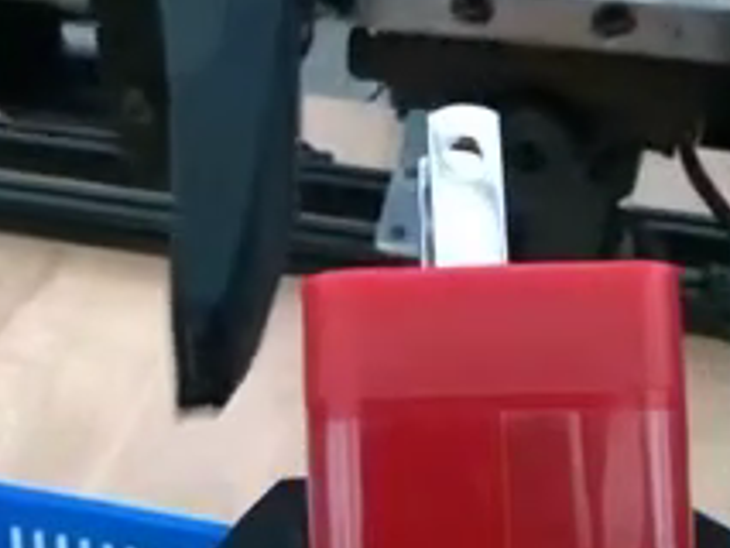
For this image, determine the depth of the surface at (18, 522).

318 millimetres.

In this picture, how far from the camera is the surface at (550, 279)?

Somewhere near 79 millimetres.

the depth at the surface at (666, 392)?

79 millimetres, roughly.

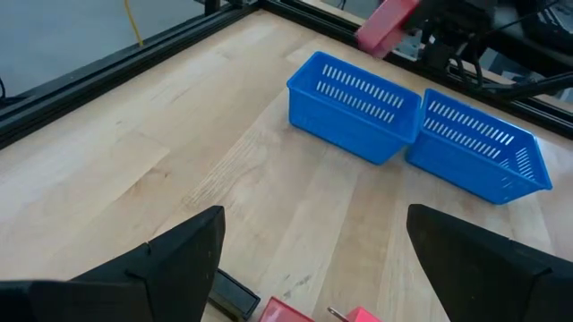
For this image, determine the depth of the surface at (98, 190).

247 millimetres.

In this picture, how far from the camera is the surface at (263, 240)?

Somewhere near 253 millimetres.

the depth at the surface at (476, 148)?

410 millimetres, roughly.

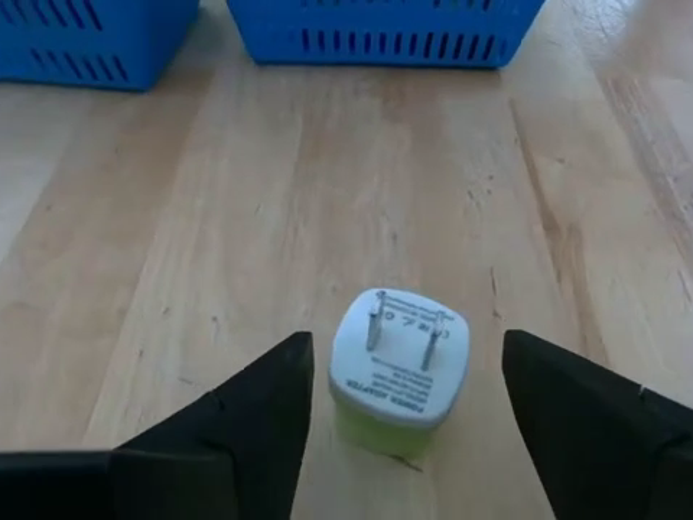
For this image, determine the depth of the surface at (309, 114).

206 millimetres.

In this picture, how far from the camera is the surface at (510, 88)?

Somewhere near 218 millimetres.

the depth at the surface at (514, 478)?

118 millimetres, roughly.

